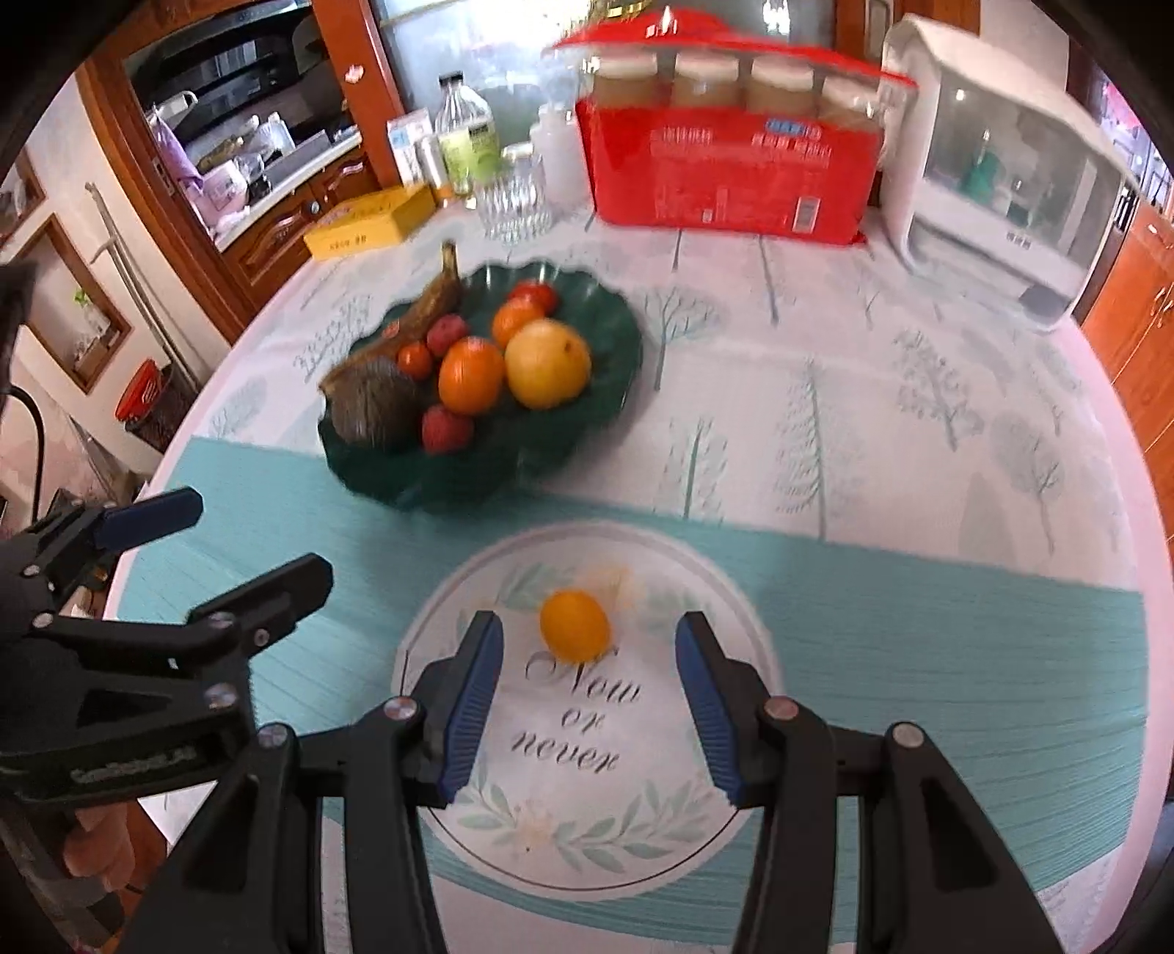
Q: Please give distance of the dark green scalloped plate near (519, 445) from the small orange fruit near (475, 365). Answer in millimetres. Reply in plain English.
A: The straight-line distance between the dark green scalloped plate near (519, 445) and the small orange fruit near (475, 365) is 57 mm.
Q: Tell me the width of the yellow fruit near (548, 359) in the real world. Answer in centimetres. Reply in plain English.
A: The yellow fruit near (548, 359) has a width of 5.2 cm.
